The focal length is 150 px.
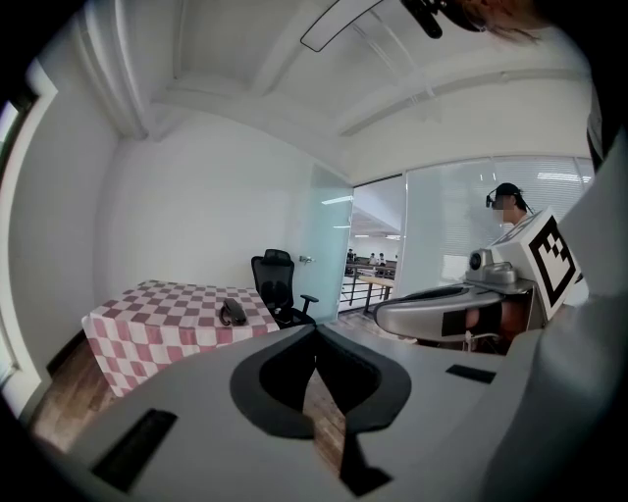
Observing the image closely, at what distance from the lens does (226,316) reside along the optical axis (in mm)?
570

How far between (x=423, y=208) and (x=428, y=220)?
164 mm

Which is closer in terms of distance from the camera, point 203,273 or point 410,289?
point 203,273

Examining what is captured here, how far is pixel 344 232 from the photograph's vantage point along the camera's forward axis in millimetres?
2398

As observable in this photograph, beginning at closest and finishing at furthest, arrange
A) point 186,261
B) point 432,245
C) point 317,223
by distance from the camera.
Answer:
point 186,261
point 432,245
point 317,223

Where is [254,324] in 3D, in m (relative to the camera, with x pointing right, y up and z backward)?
(-0.256, -0.312, -0.578)

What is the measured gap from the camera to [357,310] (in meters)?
3.10

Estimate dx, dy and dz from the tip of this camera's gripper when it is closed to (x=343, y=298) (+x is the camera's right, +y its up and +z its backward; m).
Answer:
(0.614, -0.918, -2.853)

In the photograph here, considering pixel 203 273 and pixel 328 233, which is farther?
pixel 328 233

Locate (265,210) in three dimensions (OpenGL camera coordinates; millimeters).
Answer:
(-570, 491, -1662)

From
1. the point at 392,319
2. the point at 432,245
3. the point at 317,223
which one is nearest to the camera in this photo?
the point at 392,319

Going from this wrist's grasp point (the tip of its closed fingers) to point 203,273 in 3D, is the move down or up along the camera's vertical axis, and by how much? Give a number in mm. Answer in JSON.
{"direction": "down", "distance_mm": 165}

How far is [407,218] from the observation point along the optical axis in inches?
66.26

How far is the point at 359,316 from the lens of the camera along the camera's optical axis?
2829 millimetres

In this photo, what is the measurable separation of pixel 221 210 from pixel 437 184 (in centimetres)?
248.1

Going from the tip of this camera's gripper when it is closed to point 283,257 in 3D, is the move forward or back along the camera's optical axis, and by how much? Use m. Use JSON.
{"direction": "forward", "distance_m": 1.567}

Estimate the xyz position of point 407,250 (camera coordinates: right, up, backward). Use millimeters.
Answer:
(1159, 17, -1654)

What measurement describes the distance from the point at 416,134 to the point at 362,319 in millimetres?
3253

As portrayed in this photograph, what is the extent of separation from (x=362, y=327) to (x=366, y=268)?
1.29 meters

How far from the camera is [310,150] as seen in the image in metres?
2.06

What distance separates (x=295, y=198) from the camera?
1.87 m

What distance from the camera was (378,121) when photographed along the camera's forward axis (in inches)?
79.43

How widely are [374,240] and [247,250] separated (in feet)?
9.31

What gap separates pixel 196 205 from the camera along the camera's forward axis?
1.23 metres

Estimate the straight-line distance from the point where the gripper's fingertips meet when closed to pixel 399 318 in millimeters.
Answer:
68

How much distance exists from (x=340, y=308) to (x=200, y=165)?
314.5cm

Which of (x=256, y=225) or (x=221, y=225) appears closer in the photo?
(x=221, y=225)
